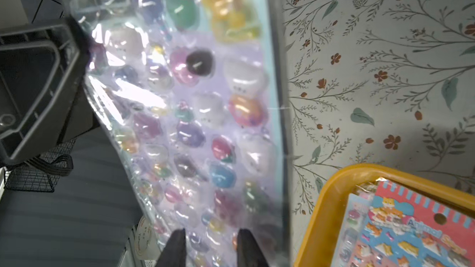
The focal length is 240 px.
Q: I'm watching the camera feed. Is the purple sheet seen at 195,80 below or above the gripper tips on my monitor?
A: above
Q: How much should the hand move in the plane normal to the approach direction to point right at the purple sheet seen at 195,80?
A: 0.006 meters to the left and 0.061 meters up
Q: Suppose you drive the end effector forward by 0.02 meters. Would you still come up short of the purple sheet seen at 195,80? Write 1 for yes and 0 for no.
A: 0
